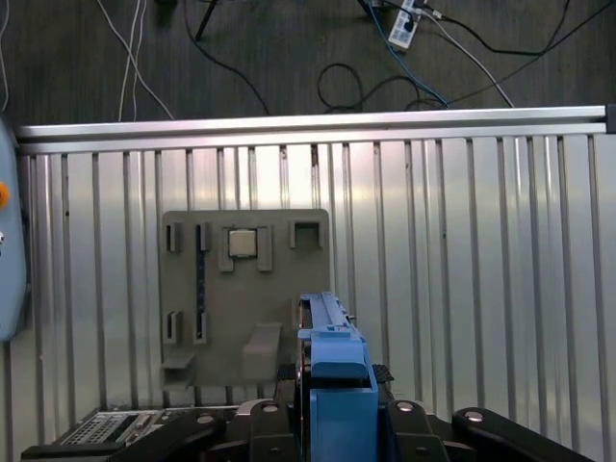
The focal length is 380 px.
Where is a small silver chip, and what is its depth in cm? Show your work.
Position in the image: (242, 243)
Edges: (242, 229), (242, 257)
Size in pixels = 257 - 229 = 28 px
Actual size ≈ 3.4 cm
Depth = focal length × actual size / size in pixels = 380 × 3.4 / 28 = 46.1 cm
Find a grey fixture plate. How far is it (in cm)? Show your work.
Position in the image: (279, 289)
Edges: (243, 210), (243, 386)
Size in pixels = 386 - 210 = 176 px
Actual size ≈ 21.9 cm
Depth = focal length × actual size / size in pixels = 380 × 21.9 / 176 = 47.3 cm
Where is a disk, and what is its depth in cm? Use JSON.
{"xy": [332, 351], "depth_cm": 12.8}
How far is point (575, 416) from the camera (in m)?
0.485
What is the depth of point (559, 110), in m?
0.490
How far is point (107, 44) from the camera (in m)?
1.337
